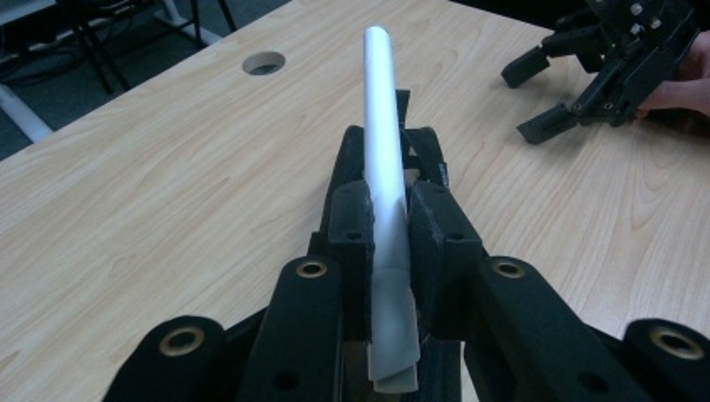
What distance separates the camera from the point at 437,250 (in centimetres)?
7.7

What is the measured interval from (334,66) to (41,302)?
0.332 m

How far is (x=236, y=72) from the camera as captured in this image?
40.3cm

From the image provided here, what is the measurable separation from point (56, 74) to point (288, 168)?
66.04 inches

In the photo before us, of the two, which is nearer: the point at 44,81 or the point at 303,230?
the point at 303,230

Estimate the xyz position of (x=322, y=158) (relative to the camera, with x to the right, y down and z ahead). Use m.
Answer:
(-0.027, -0.037, 0.317)

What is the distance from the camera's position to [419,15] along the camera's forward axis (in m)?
0.463

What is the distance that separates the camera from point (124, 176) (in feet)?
1.032

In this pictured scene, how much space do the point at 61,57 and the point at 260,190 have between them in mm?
1787

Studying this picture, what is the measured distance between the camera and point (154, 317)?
0.237m

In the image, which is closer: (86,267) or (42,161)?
(86,267)

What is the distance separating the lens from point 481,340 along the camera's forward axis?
0.073 meters

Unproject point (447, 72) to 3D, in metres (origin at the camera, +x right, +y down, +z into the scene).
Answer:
(0.101, -0.136, 0.387)

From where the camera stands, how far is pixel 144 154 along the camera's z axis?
1.082ft

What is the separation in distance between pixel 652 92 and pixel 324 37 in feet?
1.092

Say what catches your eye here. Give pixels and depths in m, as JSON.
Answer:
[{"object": "white tube", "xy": [384, 168], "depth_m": 0.125}]

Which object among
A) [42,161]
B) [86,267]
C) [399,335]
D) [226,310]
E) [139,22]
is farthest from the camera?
[139,22]

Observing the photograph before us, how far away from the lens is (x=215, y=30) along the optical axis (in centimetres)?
154.9
